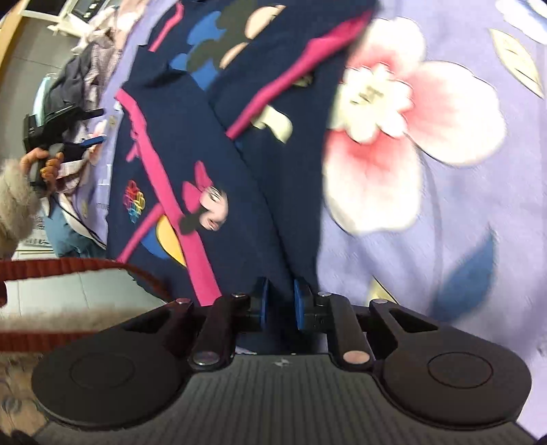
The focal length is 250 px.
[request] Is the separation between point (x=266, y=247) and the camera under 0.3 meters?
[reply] yes
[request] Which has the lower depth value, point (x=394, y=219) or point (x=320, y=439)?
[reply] point (x=320, y=439)
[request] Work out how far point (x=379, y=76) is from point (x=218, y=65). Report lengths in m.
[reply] 0.181 meters
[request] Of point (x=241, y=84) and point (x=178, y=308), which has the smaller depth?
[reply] point (x=178, y=308)
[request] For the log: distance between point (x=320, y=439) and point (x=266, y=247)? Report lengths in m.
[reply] 0.149 meters
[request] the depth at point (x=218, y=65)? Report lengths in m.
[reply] 0.240 meters
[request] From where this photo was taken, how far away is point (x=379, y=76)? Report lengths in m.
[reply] 0.147 meters
